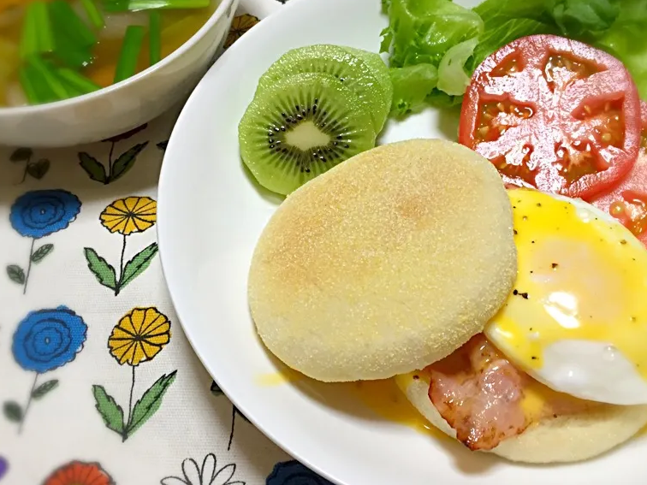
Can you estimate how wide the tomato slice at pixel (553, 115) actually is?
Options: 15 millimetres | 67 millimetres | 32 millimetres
67 millimetres
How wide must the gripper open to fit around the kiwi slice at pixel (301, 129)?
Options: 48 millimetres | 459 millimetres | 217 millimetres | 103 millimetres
48 millimetres
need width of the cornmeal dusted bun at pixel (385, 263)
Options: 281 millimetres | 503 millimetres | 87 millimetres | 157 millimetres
87 millimetres
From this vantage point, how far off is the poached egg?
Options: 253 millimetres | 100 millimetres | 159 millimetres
253 millimetres
